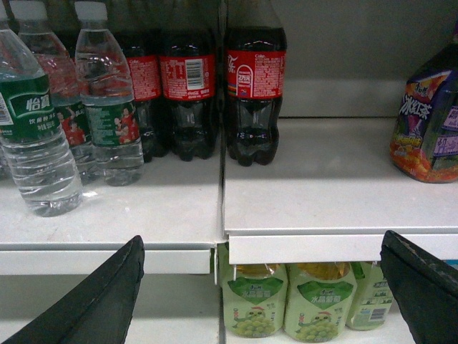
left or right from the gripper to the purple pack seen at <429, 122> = right
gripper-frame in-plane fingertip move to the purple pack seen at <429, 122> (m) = 0.23 right, then 0.05 down
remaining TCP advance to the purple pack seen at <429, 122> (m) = 0.28
